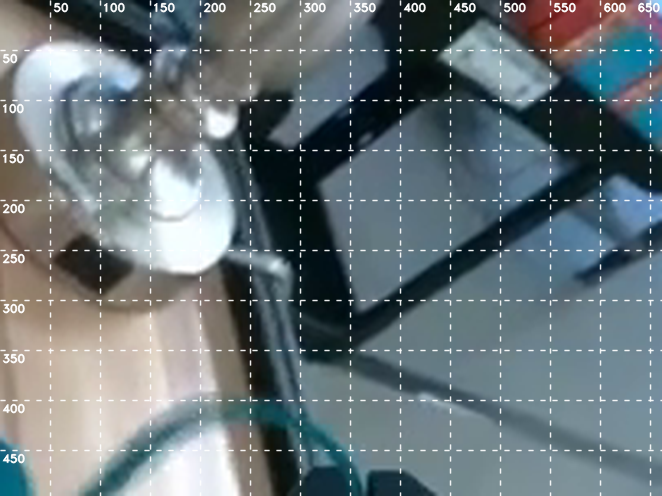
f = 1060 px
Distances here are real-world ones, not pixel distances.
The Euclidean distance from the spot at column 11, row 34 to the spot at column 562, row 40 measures 3.3 feet.
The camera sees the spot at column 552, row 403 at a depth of 10.1 feet.
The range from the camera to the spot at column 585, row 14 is 4.6 feet.
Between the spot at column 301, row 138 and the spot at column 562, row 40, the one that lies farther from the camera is the spot at column 301, row 138.
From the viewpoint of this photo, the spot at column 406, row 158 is 10.2 feet away.
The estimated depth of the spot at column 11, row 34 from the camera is 1.7 feet.
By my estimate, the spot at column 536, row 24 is 4.7 feet from the camera.
